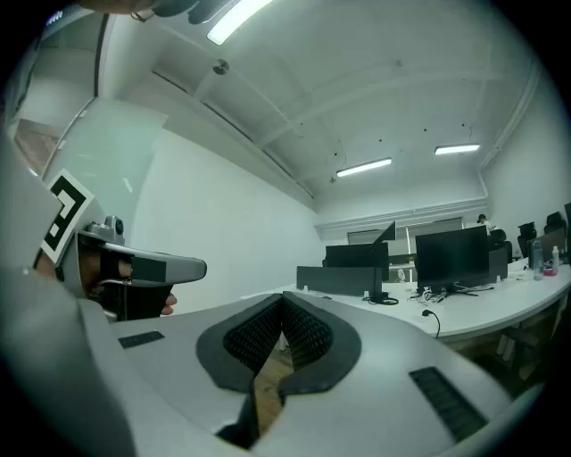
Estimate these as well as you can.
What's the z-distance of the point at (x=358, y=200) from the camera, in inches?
The camera is 145.2 in from the point at (x=358, y=200).
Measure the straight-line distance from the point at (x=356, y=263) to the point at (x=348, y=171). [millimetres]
roughly 2215 mm
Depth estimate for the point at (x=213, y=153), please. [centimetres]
Depth: 171.6 cm.
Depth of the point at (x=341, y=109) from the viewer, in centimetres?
The camera is 184.2 cm from the point at (x=341, y=109).
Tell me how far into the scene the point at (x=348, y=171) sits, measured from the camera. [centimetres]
I'd estimate 263.6 cm.
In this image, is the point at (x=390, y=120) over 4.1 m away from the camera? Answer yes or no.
No
